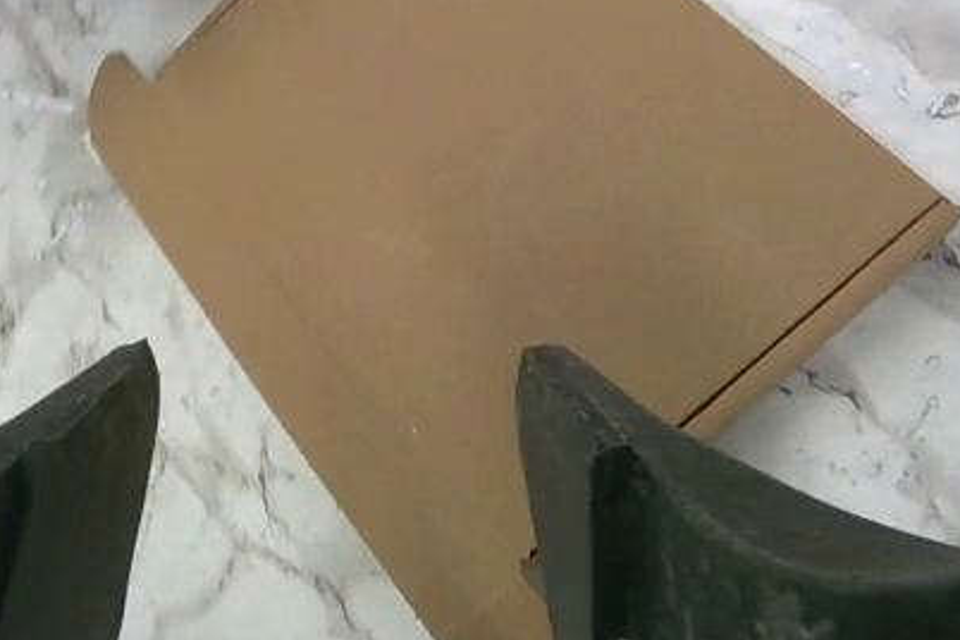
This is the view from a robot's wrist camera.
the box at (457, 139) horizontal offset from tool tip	right 3 cm
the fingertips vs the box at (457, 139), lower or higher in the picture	lower
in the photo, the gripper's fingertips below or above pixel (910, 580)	above
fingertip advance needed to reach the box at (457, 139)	11 cm
